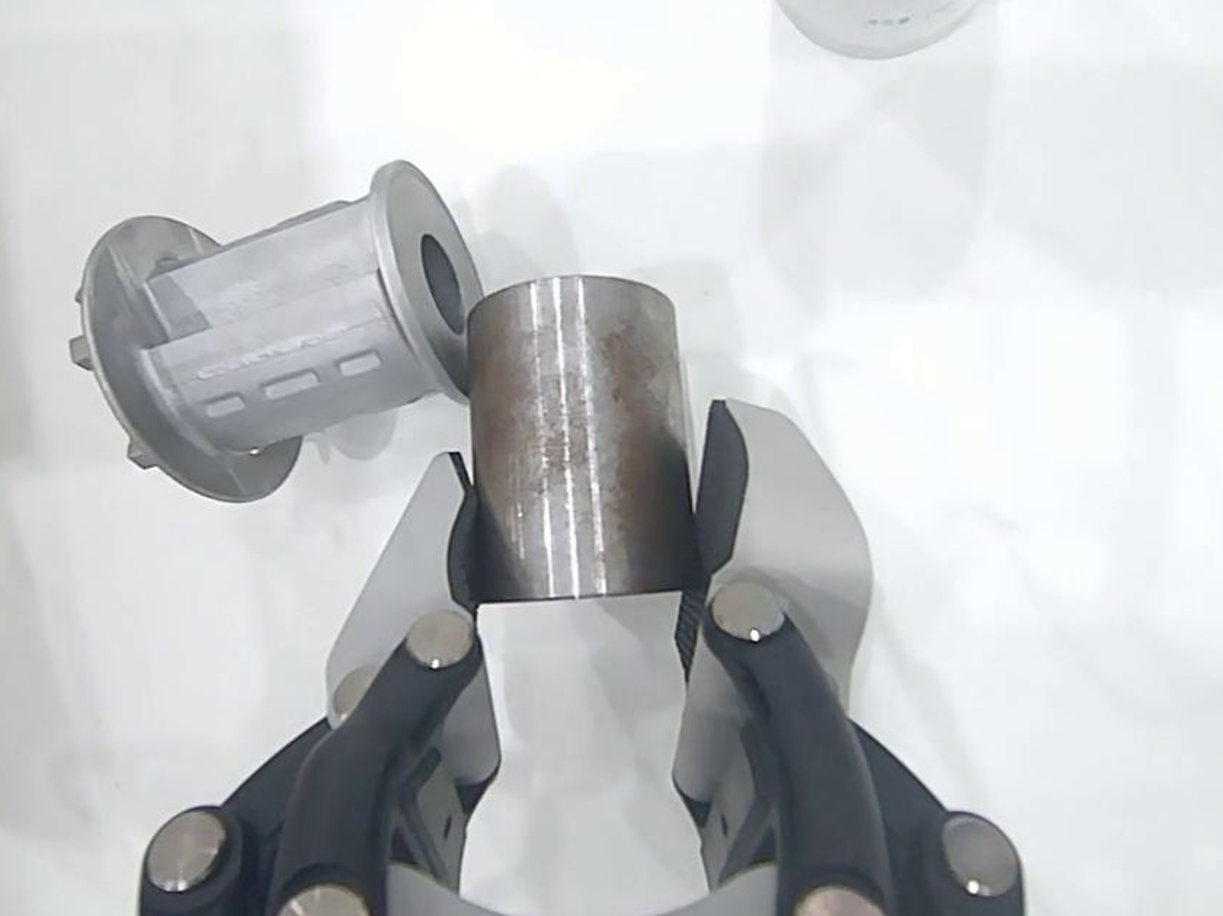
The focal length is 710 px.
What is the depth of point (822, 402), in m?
0.142
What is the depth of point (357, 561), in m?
0.176
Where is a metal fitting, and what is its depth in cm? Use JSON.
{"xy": [269, 343], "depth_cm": 12.4}
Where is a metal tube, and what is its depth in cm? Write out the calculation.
Pixel: (575, 419)
Edge pixels: (572, 275), (586, 597)
Span in pixels = sqrt((586 - 572)^2 + (597 - 275)^2) = 322 px
Actual span ≈ 4.8 cm
Depth = focal length * actual span / span in pixels = 710 * 4.8 / 322 = 10.6 cm
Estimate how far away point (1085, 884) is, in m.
0.142
